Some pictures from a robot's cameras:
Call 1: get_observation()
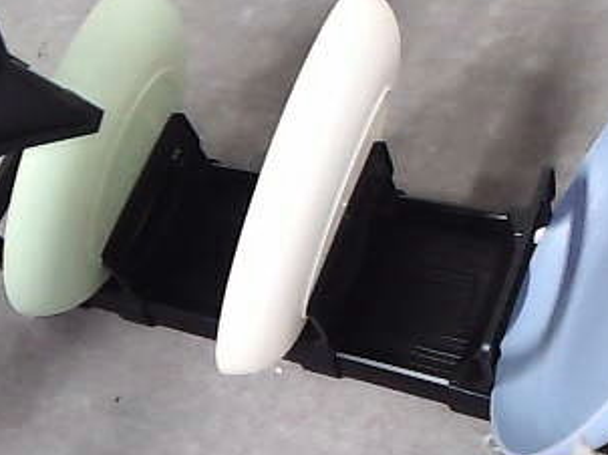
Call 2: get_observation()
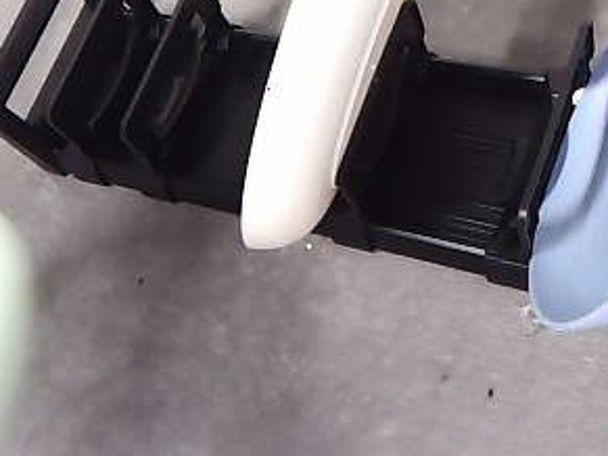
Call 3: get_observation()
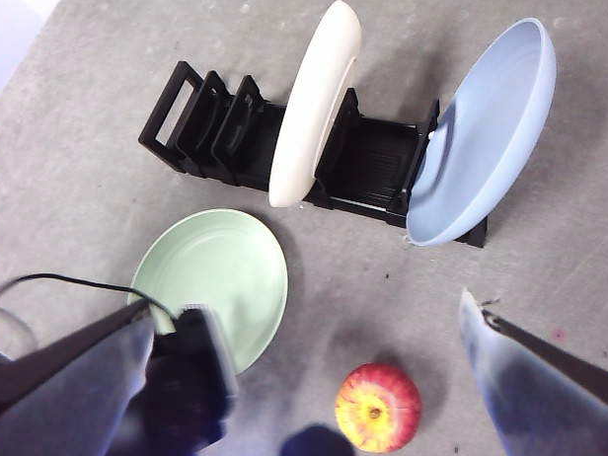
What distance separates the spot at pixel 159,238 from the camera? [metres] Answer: Looking through the camera, the spot at pixel 159,238 is about 0.541 m away.
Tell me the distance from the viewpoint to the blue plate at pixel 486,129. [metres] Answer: The blue plate at pixel 486,129 lies at roughly 0.399 m from the camera.
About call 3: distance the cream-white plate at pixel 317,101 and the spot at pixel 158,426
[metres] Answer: The real-world distance between the cream-white plate at pixel 317,101 and the spot at pixel 158,426 is approximately 0.247 m.
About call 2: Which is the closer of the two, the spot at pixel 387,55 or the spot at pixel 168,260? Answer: Comparing the spot at pixel 387,55 with the spot at pixel 168,260, the nearer to the camera is the spot at pixel 387,55.
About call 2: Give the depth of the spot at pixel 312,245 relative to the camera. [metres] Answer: From the lens, the spot at pixel 312,245 is about 0.525 m away.
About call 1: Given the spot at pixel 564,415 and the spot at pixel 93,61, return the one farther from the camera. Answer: Of the spot at pixel 564,415 and the spot at pixel 93,61, the one with the larger depth is the spot at pixel 93,61.
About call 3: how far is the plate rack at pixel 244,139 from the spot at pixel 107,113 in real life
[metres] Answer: The actual distance between the spot at pixel 107,113 and the plate rack at pixel 244,139 is close to 0.275 m.
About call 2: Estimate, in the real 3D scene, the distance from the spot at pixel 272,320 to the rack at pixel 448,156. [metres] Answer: The 3D distance between the spot at pixel 272,320 and the rack at pixel 448,156 comes to 0.131 m.
